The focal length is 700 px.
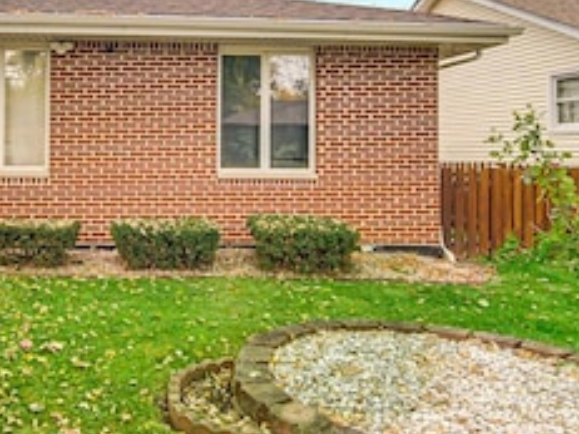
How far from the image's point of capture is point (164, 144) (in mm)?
8414

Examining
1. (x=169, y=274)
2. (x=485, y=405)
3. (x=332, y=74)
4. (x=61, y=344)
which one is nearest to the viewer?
(x=485, y=405)

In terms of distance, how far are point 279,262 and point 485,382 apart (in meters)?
3.63

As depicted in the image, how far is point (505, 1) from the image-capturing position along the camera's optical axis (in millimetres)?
14102

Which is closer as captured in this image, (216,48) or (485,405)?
(485,405)

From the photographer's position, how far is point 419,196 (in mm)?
9327

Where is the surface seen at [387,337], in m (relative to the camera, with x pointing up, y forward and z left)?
(-0.77, 5.04, -0.59)

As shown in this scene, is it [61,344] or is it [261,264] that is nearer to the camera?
[61,344]

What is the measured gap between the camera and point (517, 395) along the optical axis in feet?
13.6

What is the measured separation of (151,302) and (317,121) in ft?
12.1

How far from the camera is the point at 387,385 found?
163 inches

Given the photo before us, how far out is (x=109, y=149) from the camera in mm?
8276

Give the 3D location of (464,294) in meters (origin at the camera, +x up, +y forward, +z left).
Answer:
(-0.68, 7.16, -1.55)

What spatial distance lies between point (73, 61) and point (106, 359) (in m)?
4.69

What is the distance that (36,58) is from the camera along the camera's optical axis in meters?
8.04

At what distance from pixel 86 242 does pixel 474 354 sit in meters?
5.06

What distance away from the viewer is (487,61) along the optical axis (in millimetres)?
15147

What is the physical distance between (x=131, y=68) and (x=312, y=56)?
225 cm

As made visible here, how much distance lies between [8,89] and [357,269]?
4587mm

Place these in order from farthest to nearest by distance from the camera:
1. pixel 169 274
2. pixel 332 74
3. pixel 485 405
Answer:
pixel 332 74, pixel 169 274, pixel 485 405

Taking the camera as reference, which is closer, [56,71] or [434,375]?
[434,375]

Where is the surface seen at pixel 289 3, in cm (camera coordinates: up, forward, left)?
(307, 998, 4)

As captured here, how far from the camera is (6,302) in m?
5.78
